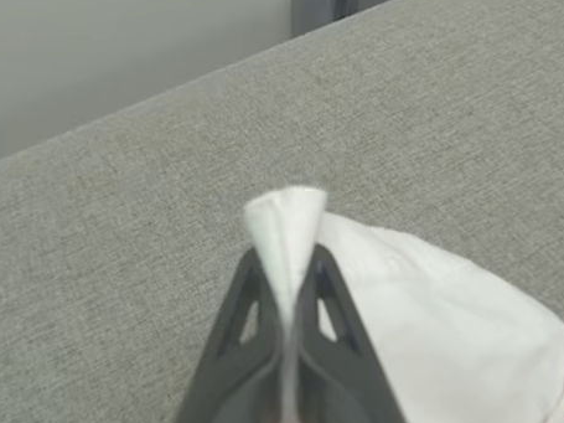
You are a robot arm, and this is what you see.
point (425, 153) distance to camera	22.1 cm
depth diff point (136, 16) - point (53, 292)	32.3 cm
which nearer point (81, 325) vs point (55, 166)	Point (81, 325)
